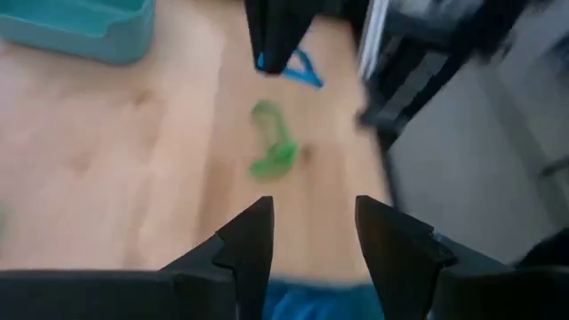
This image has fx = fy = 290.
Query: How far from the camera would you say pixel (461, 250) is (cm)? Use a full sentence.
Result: The picture puts pixel (461, 250) at a depth of 6.5 centimetres.
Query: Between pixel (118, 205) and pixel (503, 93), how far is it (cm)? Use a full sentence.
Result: From pixel (503, 93) to pixel (118, 205) it is 256.5 centimetres.
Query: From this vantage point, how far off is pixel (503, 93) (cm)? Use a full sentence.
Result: Pixel (503, 93) lies at roughly 206.7 centimetres from the camera.
